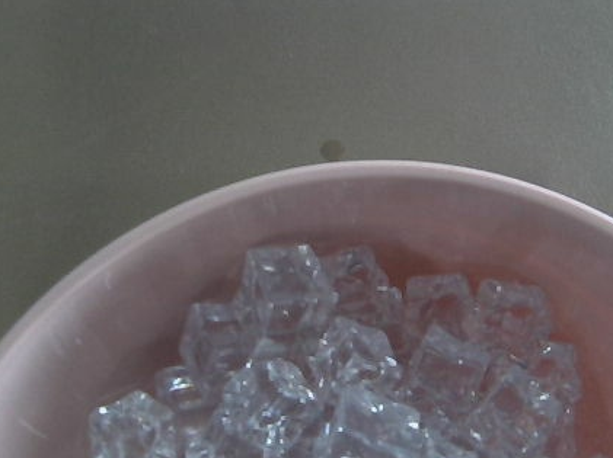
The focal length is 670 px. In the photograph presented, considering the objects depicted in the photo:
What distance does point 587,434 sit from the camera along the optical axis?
0.201m

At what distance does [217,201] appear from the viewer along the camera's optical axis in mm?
143

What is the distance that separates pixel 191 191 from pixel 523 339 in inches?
4.84

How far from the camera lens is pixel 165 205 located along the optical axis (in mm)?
243

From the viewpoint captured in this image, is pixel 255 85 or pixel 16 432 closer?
pixel 16 432

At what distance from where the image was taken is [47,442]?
0.180m

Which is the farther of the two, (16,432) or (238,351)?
(238,351)

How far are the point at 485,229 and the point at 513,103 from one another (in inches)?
3.76

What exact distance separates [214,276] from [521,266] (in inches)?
3.22

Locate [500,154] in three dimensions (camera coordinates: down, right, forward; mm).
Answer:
(-27, 70, 241)

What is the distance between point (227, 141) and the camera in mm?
243

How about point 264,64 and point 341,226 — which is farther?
point 264,64

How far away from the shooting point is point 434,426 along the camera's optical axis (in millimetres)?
195

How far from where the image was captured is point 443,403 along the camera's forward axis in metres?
0.195

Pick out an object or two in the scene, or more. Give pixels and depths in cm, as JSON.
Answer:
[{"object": "ice", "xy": [332, 413], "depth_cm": 19.4}]

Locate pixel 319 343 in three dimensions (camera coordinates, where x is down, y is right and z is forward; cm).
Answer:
(3.3, 0.4, 19.6)

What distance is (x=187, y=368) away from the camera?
20.0 centimetres

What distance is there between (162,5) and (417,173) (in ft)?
0.478
